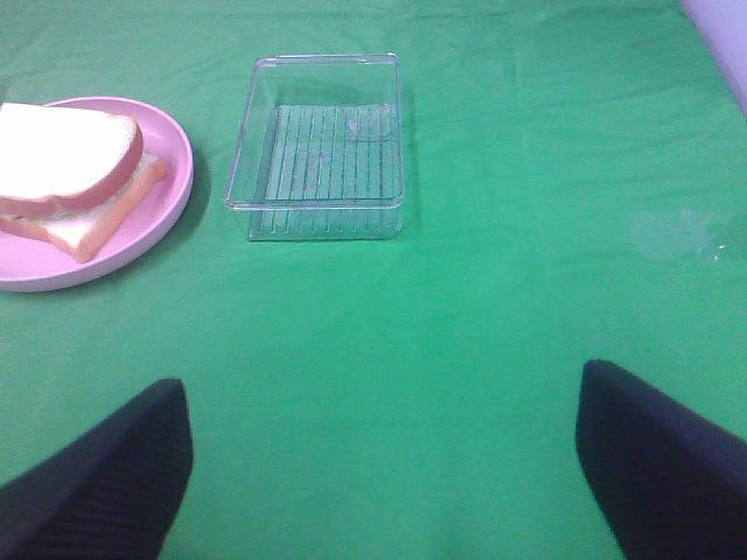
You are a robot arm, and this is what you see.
Distance from the fingertips to the plate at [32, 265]: 0.42 m.
